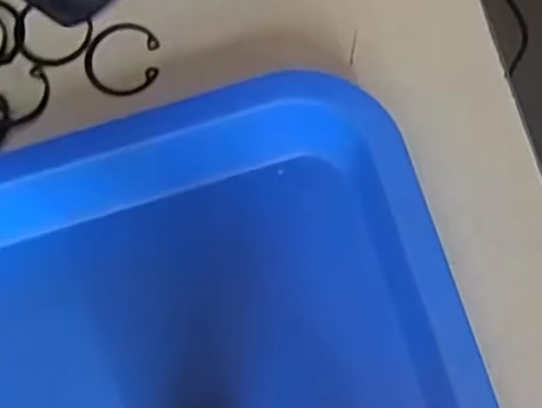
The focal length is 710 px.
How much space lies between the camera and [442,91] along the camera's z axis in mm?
327

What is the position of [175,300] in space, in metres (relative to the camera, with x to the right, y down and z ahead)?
(-0.042, 0.044, 0.325)

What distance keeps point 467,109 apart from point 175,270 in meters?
0.151

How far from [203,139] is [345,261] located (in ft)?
0.265

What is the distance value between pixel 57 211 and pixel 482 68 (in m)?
0.200

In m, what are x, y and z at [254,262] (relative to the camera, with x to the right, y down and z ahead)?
(-0.007, 0.027, 0.324)

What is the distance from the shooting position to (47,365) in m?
0.323

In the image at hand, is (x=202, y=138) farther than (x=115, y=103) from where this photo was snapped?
No

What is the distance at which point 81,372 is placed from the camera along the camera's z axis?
0.319 m

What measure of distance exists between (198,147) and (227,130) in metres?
0.015

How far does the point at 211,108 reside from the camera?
30.7 cm

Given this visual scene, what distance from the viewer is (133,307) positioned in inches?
12.78

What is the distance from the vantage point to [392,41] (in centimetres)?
33.9

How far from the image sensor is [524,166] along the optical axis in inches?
12.14

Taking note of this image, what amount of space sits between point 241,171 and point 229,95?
1.42 inches

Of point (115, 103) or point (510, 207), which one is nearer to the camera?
point (510, 207)

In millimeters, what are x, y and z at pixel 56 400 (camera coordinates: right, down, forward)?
(-92, 86, 318)

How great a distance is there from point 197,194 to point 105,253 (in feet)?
0.159

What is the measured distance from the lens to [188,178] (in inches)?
12.78

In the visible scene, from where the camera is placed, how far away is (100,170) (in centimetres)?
31.4
